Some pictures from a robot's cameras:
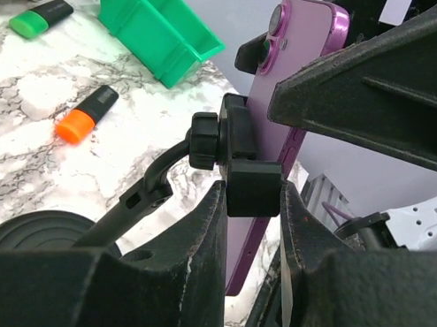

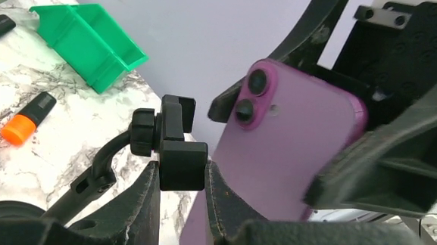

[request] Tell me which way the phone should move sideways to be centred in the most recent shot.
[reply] left
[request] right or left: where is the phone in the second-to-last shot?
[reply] right
